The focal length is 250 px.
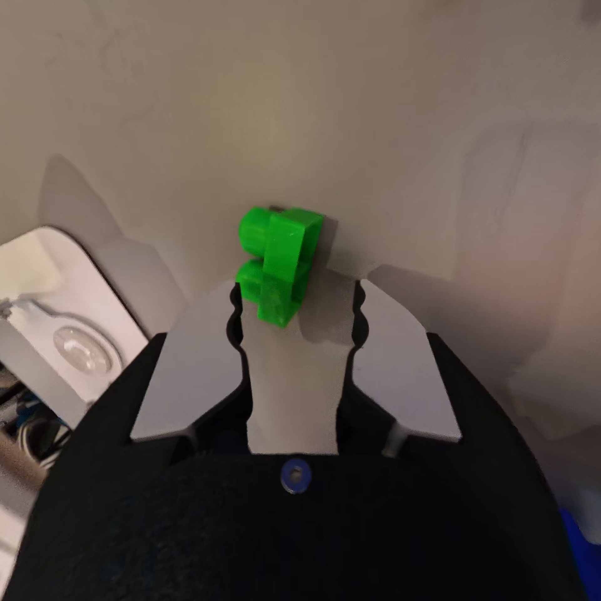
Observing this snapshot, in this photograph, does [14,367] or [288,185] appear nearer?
[288,185]

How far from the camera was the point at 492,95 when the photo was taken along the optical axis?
4.15 inches

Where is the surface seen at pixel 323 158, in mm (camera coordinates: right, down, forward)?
(12, -74, 131)

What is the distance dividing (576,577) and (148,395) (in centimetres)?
9.2

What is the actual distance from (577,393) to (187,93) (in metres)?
0.293

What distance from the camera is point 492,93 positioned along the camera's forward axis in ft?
0.345

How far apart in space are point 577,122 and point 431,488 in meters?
0.151

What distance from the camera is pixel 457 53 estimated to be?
10.2cm

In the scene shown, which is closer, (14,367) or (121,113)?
(121,113)

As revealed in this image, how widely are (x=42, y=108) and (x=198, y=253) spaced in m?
0.121

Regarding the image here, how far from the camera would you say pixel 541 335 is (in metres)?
0.150

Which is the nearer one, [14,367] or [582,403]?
[582,403]

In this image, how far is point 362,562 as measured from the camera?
39 millimetres

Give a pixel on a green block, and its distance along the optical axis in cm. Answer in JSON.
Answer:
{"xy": [279, 263], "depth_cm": 13.2}

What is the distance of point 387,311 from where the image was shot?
101mm

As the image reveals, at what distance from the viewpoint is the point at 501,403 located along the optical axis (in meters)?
0.180

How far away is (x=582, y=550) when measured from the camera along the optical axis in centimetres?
18.8

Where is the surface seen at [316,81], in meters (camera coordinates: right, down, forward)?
(0.008, -0.101, 0.116)
